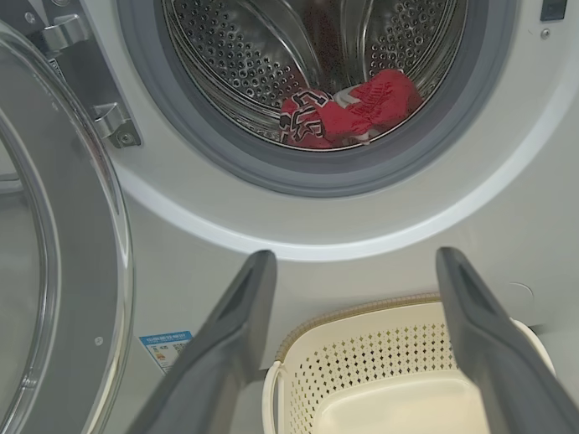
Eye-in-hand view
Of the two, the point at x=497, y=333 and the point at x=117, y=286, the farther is the point at x=117, y=286.
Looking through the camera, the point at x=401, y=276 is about 47.2 centimeters away.
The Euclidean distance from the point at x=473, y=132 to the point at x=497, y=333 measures 35.3 centimeters.
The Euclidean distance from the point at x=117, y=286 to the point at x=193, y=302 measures 24.9 centimeters.
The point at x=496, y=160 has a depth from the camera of 39.1 centimeters.
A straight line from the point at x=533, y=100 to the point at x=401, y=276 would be 23.7 centimeters long.
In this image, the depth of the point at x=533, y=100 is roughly 35.2 centimeters.
